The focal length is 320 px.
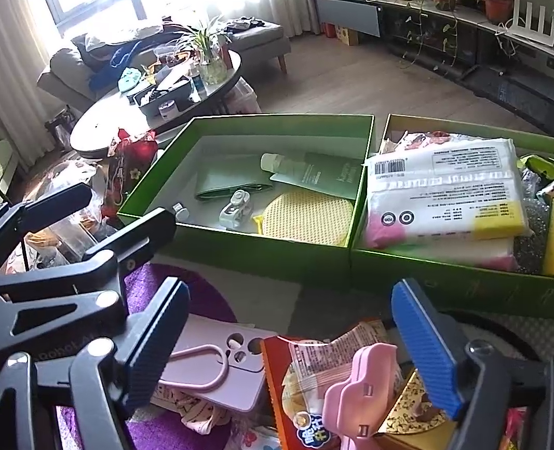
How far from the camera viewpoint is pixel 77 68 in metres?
1.275

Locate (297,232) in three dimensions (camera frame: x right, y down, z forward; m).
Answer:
(0.022, 0.008, 0.340)

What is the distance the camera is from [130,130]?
3.050 feet

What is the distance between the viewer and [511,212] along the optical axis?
7.76 inches

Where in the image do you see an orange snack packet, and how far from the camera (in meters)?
(299, 401), 0.203 meters

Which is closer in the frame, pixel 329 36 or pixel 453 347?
pixel 453 347

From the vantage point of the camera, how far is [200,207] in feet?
1.363

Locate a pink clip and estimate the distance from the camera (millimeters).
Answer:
(356,401), 173 millimeters

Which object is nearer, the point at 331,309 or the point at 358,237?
the point at 358,237

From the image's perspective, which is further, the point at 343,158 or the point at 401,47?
the point at 401,47

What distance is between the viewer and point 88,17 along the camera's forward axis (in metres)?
1.745

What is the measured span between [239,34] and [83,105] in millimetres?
986

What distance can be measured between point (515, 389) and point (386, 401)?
0.464 feet

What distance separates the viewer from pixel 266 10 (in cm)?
219.7

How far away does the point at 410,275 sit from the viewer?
24.5cm

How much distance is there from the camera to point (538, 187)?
8.91 inches

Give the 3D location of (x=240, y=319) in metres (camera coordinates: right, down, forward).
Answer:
(-0.037, 0.095, 0.307)

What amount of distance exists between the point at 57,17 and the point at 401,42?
250.3 cm

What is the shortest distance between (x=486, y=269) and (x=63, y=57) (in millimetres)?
1841
